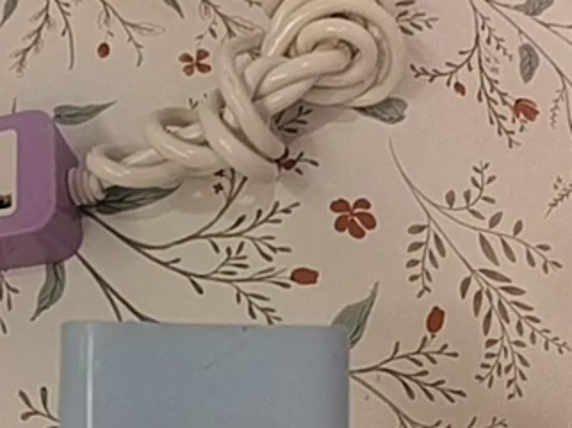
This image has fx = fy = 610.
* **the spot at pixel (20,66) farther than the spot at pixel (335,348) by:** 17 cm
* **the spot at pixel (508,309) camera range:** 21 cm
* **distance camera to the spot at pixel (551,416):** 20 cm
